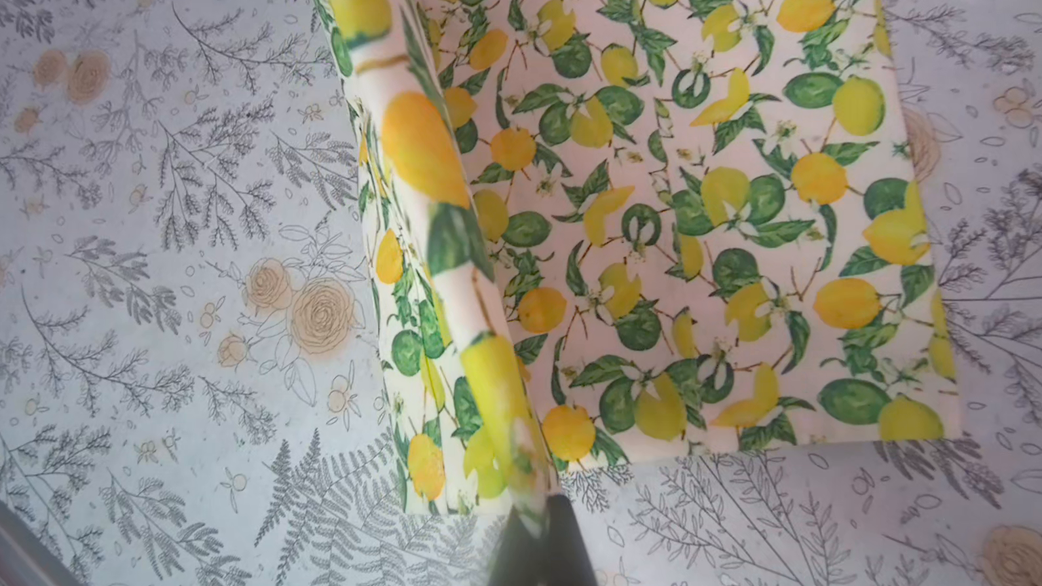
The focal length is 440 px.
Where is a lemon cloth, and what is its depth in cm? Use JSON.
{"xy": [627, 49], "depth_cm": 23.2}
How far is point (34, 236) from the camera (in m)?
0.293
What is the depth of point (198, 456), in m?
0.240
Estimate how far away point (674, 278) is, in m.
0.207
